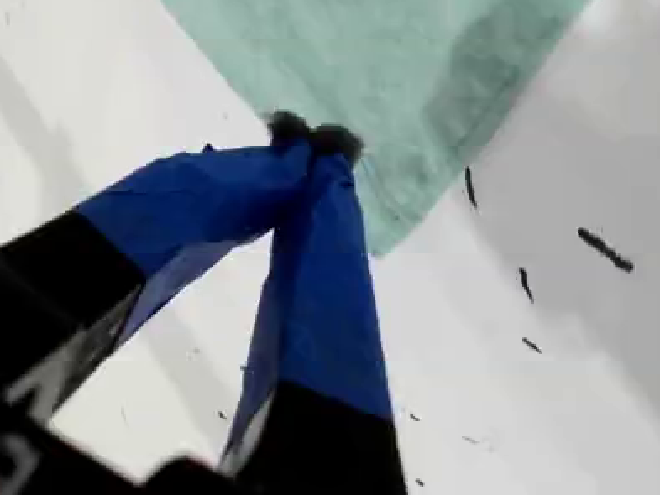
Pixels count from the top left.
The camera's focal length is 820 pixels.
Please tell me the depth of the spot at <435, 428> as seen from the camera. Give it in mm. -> 249 millimetres
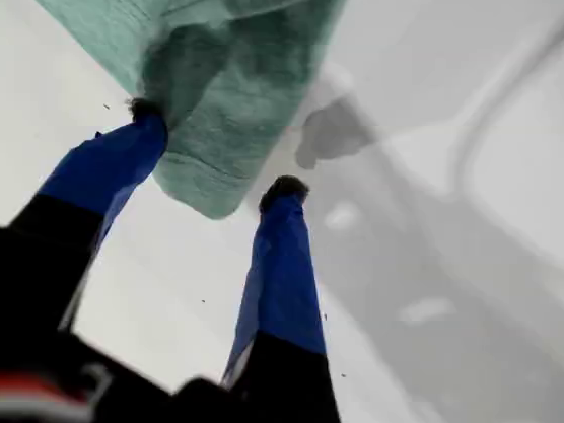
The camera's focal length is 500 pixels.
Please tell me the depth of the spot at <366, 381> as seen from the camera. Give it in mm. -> 186 millimetres
